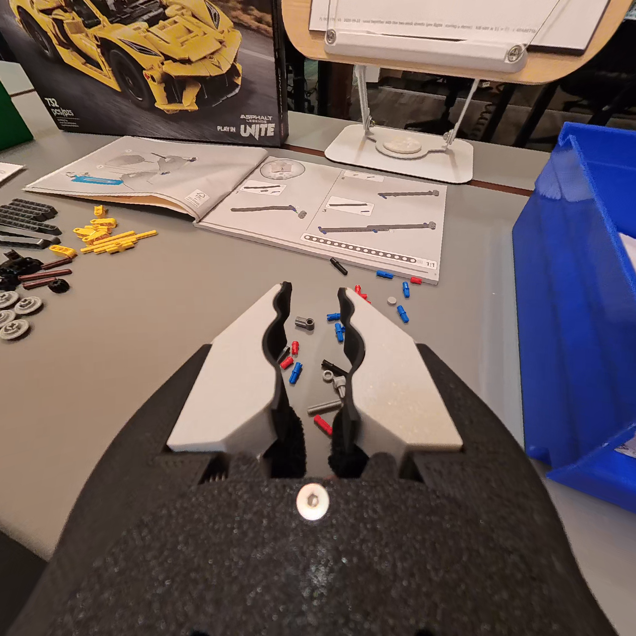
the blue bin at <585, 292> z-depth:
15.1cm.
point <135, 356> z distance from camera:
20.4cm.
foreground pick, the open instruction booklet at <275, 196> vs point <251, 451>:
Point <251, 451>.
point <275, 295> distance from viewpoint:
12.3cm.
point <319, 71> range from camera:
129.8cm.
